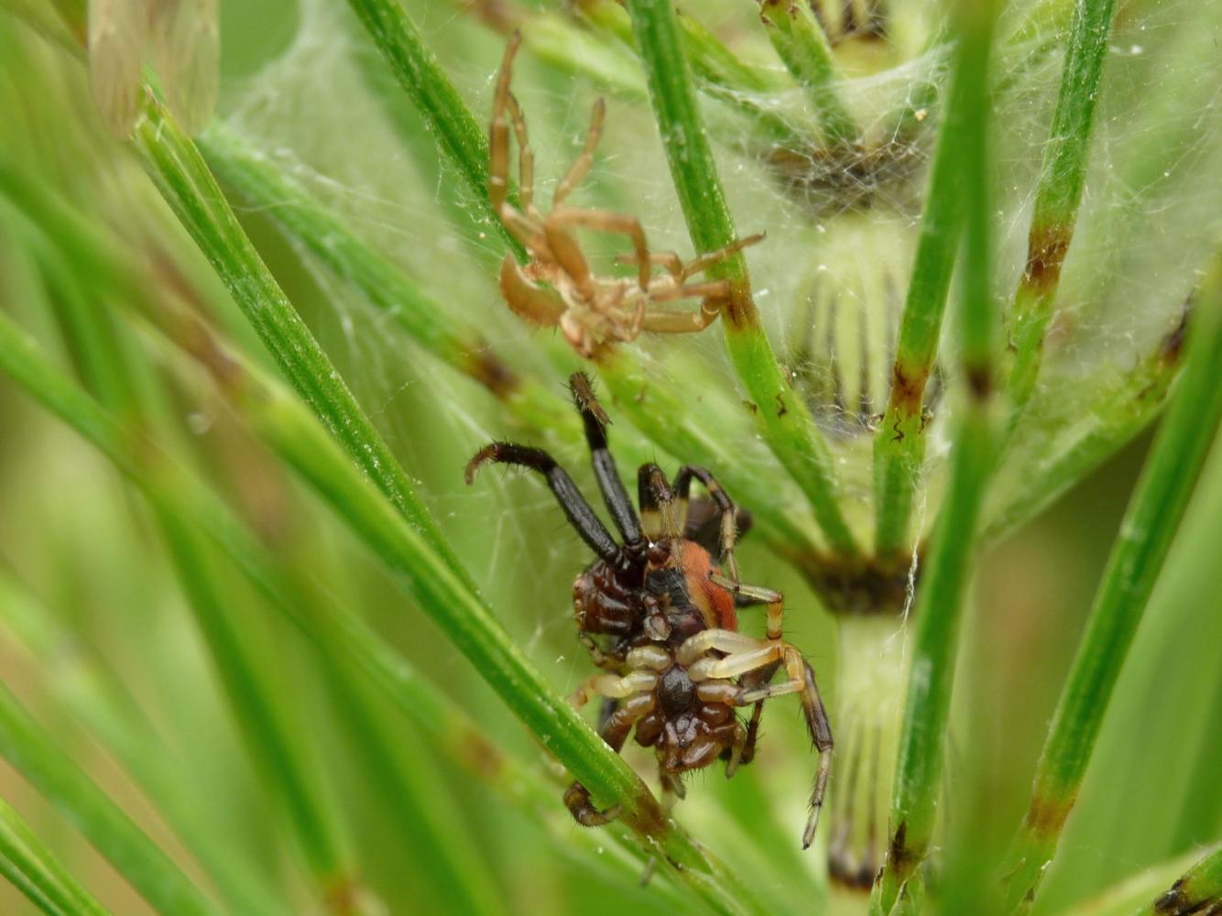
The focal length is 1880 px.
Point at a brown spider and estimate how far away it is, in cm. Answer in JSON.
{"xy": [668, 622], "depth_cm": 4.5}
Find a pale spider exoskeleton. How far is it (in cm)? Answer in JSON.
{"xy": [563, 256], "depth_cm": 4.3}
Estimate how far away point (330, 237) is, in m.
0.046
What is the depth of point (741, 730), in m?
0.044
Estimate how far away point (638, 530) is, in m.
0.047
